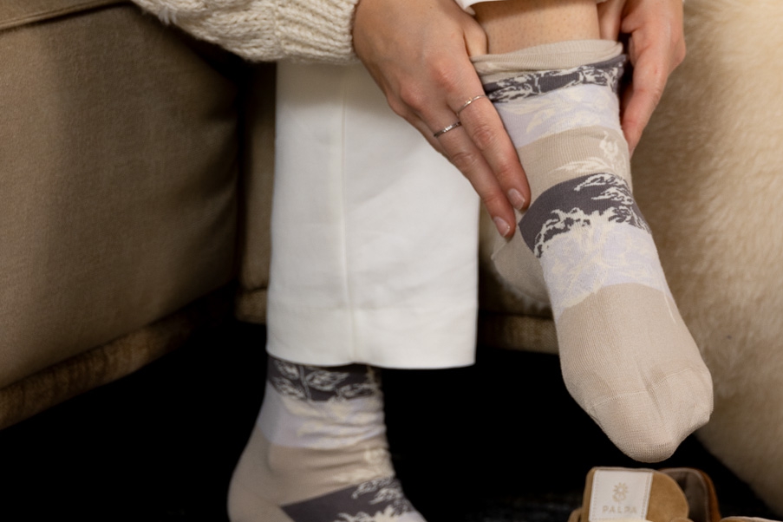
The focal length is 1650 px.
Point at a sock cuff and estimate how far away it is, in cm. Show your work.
Location: (547, 57)
Endpoints: (475, 67), (621, 48)
Apparent span = sqrt((621 - 475)^2 + (67 - 48)^2) = 147 px
Real span: about 8.3 cm
Distance from the camera = focal length * real span / apparent span = 1650 * 8.3 / 147 = 93.2 cm
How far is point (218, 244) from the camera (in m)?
1.178
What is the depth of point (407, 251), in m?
1.076
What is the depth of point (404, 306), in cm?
108.4
